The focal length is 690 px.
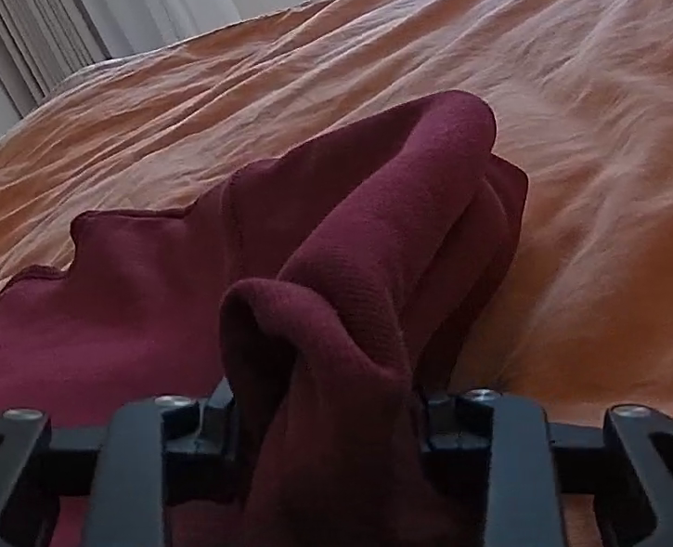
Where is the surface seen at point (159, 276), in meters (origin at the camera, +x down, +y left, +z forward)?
(0.001, 0.061, 0.234)

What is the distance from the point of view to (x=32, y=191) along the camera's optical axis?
60.4 cm

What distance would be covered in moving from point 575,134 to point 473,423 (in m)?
0.195

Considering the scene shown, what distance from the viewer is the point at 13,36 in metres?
2.616

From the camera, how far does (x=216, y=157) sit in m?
0.438

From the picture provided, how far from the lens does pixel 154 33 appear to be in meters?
2.618

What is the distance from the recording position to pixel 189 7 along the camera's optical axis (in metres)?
2.553

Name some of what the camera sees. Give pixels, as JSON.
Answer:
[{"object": "garment", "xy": [96, 351]}]

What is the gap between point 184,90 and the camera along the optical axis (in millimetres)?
663

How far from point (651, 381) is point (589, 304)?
1.34 inches

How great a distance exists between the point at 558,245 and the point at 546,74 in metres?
0.156

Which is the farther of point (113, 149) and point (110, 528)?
point (113, 149)

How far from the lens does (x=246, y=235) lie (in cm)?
22.2

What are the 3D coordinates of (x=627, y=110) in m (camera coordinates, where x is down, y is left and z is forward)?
(-0.064, -0.117, 0.254)

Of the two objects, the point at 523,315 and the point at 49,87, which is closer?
the point at 523,315

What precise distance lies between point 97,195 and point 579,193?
0.345 metres

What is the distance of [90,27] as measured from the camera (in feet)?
8.593

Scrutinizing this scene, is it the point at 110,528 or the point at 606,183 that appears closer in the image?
the point at 110,528
